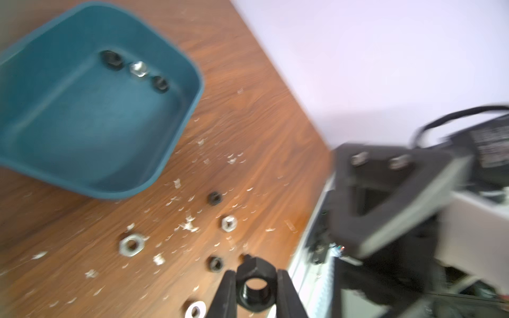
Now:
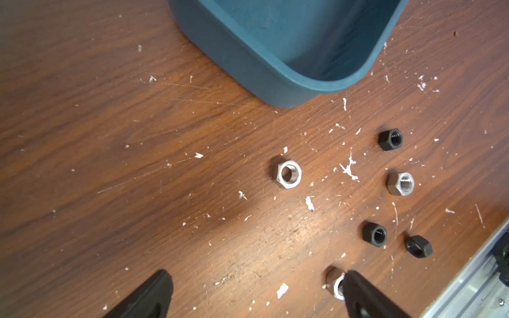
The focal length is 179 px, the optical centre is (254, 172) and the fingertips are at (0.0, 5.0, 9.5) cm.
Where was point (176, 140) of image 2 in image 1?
[9, 250]
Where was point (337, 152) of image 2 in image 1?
[176, 217]
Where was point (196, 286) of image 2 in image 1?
out of view
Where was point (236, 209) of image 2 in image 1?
[84, 289]
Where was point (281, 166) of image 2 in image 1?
[123, 242]
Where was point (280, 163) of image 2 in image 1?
[122, 240]
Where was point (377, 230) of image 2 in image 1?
[216, 261]
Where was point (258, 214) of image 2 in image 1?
[109, 285]
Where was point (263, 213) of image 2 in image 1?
[114, 282]
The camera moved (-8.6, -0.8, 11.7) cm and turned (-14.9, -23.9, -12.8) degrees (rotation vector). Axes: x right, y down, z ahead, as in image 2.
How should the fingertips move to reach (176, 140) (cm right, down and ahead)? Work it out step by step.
Same point in image 1: (9, 250)
Lens distortion: small
With the camera's turn undone = (9, 250) rotated by (14.9, 23.9, 12.8) degrees = (152, 154)
Disparity in x = 152 - 176 = -24 px
Pixels from centre = 152 - 254 = -102 px
Depth = (focal length · move right - pixels from centre · move ahead) / disparity = (179 · (-8.6) - (-102) · 11.7) / (-24) = (-1539.4 - (-1193.4)) / (-24) = -346 / (-24) = 14.4 cm
Right of the camera = (x - centre x) · depth / focal length = (176 - 254) · 14.4 / 179 = -6.3 cm
Down from the camera = (y - centre y) · depth / focal length = (140 - 172) · 14.4 / 179 = -2.6 cm
Offset = (right, down, depth) - fingertips = (-6.3, -2.6, 14.4) - (0.0, 5.0, 9.5) = (-6.3, -7.6, 4.9) cm
Would closing now pinch that exact spot? no
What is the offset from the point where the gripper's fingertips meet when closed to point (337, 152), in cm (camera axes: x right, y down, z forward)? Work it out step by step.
Same point in image 1: (176, 217)
Lens distortion: small
With the camera's turn undone = (176, 217) rotated by (14.9, 23.9, 12.8) degrees = (254, 159)
Disparity in x = 254 - 337 = -83 px
Pixels from centre = 254 - 254 = 0 px
Depth = (focal length · move right - pixels from centre · move ahead) / disparity = (179 · (-8.6) - 0 · 11.7) / (-83) = (-1539.4 - 0) / (-83) = -1539.4 / (-83) = 18.5 cm
Right of the camera ≈ 8.6 cm
Down from the camera ≈ -1.9 cm
Offset = (right, down, depth) - fingertips = (8.6, -1.9, 18.5) - (0.0, 5.0, 9.5) = (8.6, -6.9, 9.0) cm
Would closing now pinch that exact spot? no
